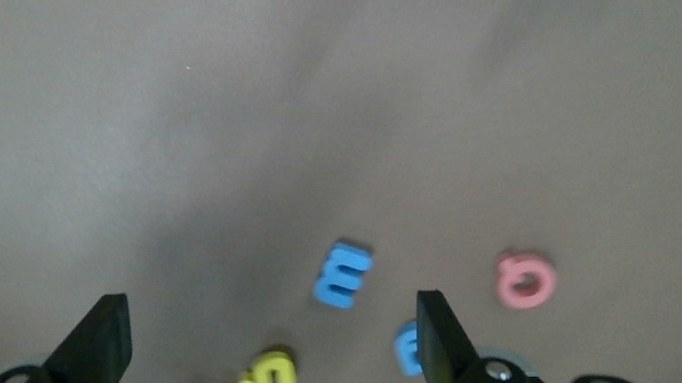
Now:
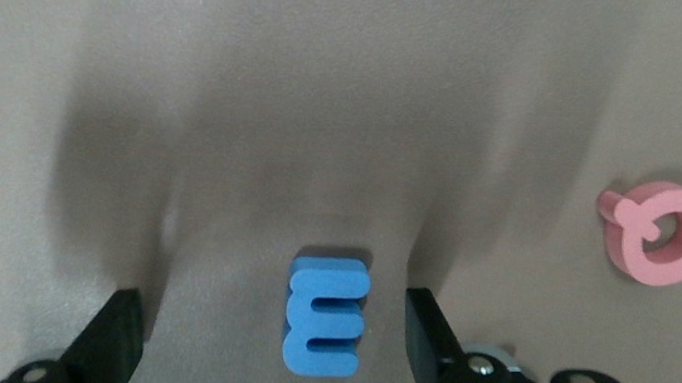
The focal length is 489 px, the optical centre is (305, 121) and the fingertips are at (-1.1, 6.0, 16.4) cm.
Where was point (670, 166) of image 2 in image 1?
[539, 248]
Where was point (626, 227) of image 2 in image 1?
[507, 273]
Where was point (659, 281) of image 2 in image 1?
[519, 305]
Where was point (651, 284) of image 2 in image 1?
[514, 306]
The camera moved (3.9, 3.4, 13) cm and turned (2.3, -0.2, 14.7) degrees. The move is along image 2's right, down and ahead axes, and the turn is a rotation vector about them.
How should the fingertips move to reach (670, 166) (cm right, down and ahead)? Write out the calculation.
Match in image 1: (539, 248)
Lens distortion: small
With the camera's turn undone = (539, 248) rotated by (-2.3, 0.2, -14.7) degrees = (571, 204)
Shift in x = 571 - 670 = -99 px
Pixels from centre = 571 - 305 = 266 px
Depth = (focal length * move right - pixels from centre * move ahead) / shift = (489 * 3.9 - 266 * 13) / (-99) = (1907.1 - 3458) / (-99) = -1550.9 / (-99) = 15.7 cm
Right of the camera ≈ 11.9 cm
Down from the camera ≈ 1.5 cm
Offset = (right, down, depth) - fingertips = (11.9, 1.5, 15.7) - (-1.1, 6.0, 16.4) = (13.0, -4.5, -0.7) cm
Between the fingers? no
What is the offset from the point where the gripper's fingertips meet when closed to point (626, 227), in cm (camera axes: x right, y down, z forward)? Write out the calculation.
Match in image 1: (507, 273)
Lens distortion: small
With the camera's turn undone = (507, 273) rotated by (-2.3, 0.2, -14.7) degrees = (546, 237)
Shift in x = 546 - 626 = -80 px
Pixels from centre = 546 - 305 = 241 px
Depth = (focal length * move right - pixels from centre * move ahead) / shift = (489 * 3.9 - 241 * 13) / (-80) = (1907.1 - 3133) / (-80) = -1225.9 / (-80) = 15.3 cm
Right of the camera = (x - centre x) * depth / focal length = (626 - 305) * 15.3 / 489 = 10.0 cm
Down from the camera = (y - centre y) * depth / focal length = (227 - 121) * 15.3 / 489 = 3.3 cm
Offset = (right, down, depth) - fingertips = (10.0, 3.3, 15.3) - (-1.1, 6.0, 16.4) = (11.1, -2.7, -1.1) cm
Between the fingers? no
